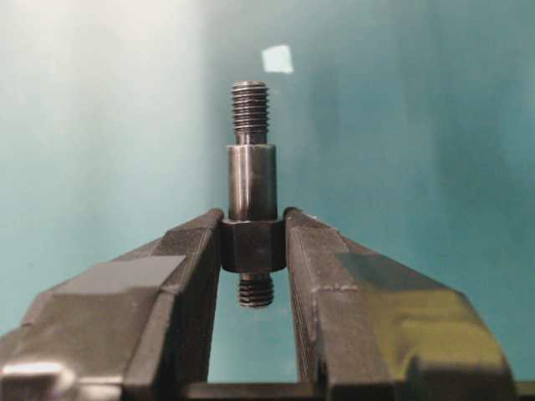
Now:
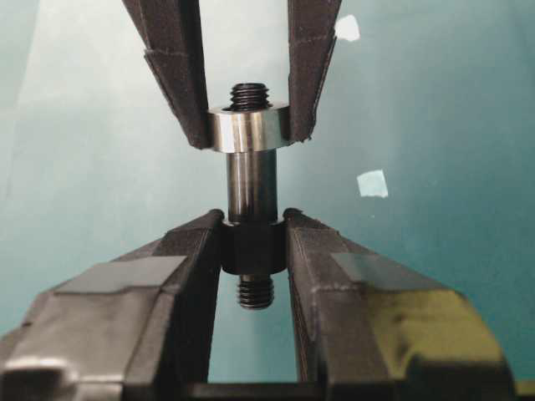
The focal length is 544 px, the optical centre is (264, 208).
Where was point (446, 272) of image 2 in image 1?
[341, 148]
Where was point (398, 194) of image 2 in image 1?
[303, 71]
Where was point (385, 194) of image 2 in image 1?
[291, 70]
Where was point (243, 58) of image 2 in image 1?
out of view
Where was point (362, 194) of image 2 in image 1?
[268, 70]
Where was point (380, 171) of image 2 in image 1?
[287, 47]
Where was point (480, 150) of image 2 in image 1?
[383, 29]
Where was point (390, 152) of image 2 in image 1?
[298, 28]
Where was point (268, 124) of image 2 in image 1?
moved
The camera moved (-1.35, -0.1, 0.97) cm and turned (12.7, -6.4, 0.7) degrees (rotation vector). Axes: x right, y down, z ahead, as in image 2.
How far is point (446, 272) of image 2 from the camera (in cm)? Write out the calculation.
In image 1: (341, 148)
Lens distortion: small
Corrected for the turn = (341, 148) rotated by (-12.7, 6.4, -0.7) degrees = (404, 268)
Disparity in x = 404 - 446 = -42 px
Pixels from centre = 404 - 264 = 140 px
Depth = (focal length · move right - pixels from centre · move ahead) / disparity = (544 · (-1.35) - 140 · 0.97) / (-42) = (-734.4 - 135.8) / (-42) = -870.2 / (-42) = 20.7 cm
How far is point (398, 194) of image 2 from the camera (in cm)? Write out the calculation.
In image 1: (303, 71)
Lens distortion: small
Corrected for the turn = (303, 71) rotated by (-12.7, 6.4, -0.7) degrees = (362, 193)
Disparity in x = 362 - 398 = -36 px
Pixels from centre = 362 - 264 = 98 px
Depth = (focal length · move right - pixels from centre · move ahead) / disparity = (544 · (-1.35) - 98 · 0.97) / (-36) = (-734.4 - 95.06) / (-36) = -829.46 / (-36) = 23.0 cm
